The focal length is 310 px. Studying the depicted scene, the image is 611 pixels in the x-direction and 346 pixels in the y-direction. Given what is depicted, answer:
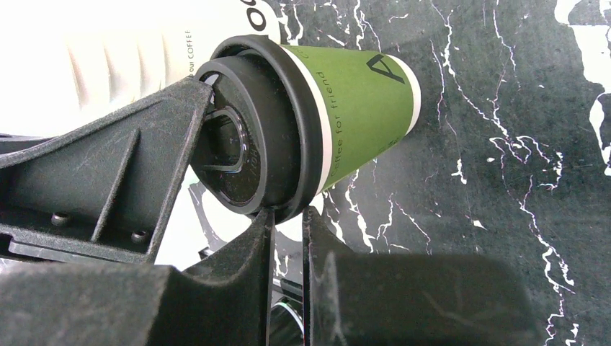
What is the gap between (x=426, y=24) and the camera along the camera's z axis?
0.18 metres

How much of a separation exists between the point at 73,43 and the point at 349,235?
23.9 centimetres

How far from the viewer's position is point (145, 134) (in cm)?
12.9

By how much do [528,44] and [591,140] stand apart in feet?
0.18

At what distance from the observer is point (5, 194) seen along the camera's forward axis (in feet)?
0.38

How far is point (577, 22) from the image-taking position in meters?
0.13

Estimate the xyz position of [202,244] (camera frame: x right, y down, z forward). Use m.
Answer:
(-0.201, 0.132, 0.608)

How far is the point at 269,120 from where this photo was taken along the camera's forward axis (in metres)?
0.12

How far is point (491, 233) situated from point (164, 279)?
20.4cm

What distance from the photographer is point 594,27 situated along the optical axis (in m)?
0.13

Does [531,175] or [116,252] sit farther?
[531,175]

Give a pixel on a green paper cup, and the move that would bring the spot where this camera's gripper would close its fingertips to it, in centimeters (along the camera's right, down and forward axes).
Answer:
(360, 108), offset (3.3, -4.8, -0.7)

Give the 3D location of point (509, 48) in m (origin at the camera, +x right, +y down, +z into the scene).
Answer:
(0.101, -0.064, 0.154)

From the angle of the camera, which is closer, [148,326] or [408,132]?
[148,326]

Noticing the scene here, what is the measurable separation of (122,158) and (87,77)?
86 millimetres

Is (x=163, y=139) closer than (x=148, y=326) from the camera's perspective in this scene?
No

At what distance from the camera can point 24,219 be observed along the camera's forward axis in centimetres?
11.5

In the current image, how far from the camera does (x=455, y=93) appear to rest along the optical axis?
0.590 feet
